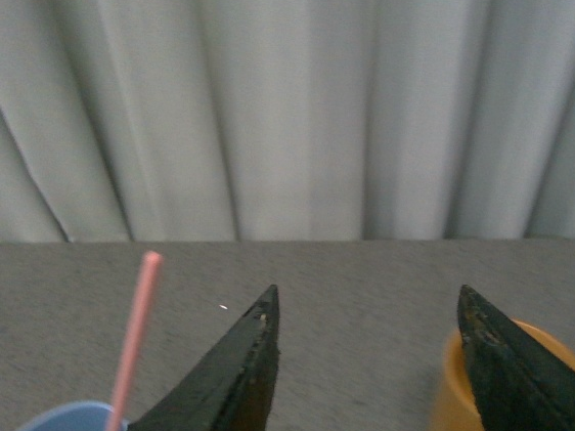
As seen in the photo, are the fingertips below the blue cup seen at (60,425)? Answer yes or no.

No.

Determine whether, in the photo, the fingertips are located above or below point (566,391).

Above.

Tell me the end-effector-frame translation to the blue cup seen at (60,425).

Left: 16.8 centimetres, then down: 16.5 centimetres, then forward: 6.6 centimetres.

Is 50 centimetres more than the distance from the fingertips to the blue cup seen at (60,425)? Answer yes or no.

Yes.

